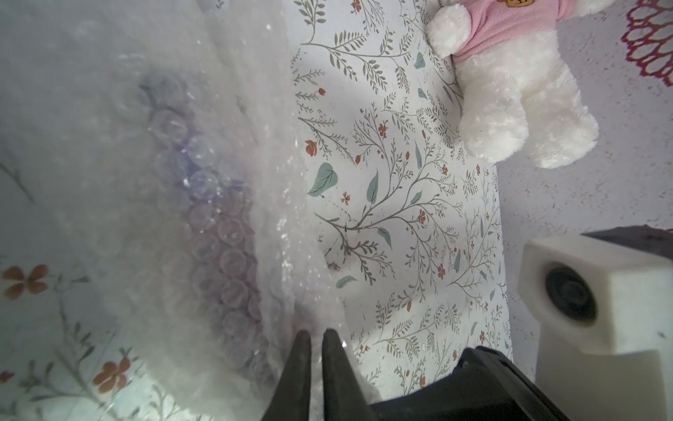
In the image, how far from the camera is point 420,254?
260mm

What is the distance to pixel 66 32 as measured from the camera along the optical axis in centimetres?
9.4

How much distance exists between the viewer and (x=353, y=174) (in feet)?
0.659

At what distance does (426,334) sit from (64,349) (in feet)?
0.927

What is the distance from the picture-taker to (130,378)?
103 millimetres

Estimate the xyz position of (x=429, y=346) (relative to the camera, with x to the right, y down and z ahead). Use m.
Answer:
(0.120, 0.142, 0.258)

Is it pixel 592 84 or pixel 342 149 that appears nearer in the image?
pixel 342 149

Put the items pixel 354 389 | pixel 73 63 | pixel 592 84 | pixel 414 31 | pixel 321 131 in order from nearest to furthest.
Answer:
pixel 354 389
pixel 73 63
pixel 321 131
pixel 414 31
pixel 592 84

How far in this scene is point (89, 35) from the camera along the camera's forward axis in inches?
3.81

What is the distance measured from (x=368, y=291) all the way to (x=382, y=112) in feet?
0.529

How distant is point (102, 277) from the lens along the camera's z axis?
10.0 centimetres

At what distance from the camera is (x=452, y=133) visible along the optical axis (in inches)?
12.97

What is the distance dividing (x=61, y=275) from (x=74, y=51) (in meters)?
0.084

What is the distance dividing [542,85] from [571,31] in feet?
0.815

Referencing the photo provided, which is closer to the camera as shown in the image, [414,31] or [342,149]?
[342,149]

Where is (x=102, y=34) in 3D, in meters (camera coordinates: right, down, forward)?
(-0.091, -0.069, 0.099)

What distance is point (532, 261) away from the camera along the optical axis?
9.6 cm
